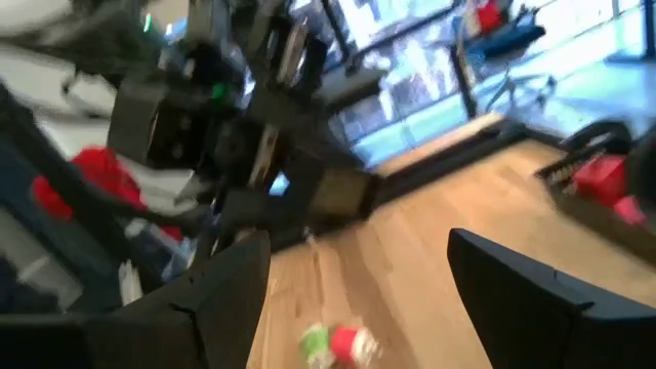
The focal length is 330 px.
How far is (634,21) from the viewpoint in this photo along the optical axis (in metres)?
3.063

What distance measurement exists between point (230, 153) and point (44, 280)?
2.408m

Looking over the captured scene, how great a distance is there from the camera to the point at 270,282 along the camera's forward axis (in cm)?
53.4

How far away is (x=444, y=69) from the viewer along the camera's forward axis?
3.416 metres

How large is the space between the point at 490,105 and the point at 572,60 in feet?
3.119

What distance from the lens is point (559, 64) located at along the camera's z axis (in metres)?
3.118

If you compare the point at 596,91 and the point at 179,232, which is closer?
the point at 179,232

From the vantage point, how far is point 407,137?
323.1 centimetres

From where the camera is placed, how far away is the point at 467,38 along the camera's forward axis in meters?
2.068

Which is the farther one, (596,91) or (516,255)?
(596,91)

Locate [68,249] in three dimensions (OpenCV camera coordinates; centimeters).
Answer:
(-170.8, 41.8, 209.0)

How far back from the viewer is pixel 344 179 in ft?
0.557

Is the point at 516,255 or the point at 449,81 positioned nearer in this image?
the point at 516,255

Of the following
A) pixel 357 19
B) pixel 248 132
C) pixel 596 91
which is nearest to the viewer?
pixel 248 132

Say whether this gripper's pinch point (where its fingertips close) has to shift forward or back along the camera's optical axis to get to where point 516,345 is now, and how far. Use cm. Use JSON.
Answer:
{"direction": "back", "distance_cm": 3.5}

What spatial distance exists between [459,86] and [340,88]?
1752mm

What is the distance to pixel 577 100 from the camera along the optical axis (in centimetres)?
244.7

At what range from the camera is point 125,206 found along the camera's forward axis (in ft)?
1.800

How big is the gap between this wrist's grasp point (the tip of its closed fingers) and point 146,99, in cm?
14.9

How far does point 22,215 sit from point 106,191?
7.357 feet

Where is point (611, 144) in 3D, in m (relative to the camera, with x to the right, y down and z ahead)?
(0.322, -0.047, 0.380)

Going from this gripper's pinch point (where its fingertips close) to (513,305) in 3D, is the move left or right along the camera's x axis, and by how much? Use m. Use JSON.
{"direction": "right", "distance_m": 0.030}

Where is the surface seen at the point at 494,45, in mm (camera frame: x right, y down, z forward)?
(1262, -1095, 2588)

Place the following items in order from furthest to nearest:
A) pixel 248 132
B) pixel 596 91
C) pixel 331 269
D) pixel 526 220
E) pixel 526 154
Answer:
pixel 596 91, pixel 526 154, pixel 331 269, pixel 526 220, pixel 248 132

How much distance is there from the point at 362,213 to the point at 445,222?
0.322 m

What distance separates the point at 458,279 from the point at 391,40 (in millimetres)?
3538

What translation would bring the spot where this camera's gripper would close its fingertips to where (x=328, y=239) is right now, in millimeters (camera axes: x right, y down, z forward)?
(-21, 77, 464)
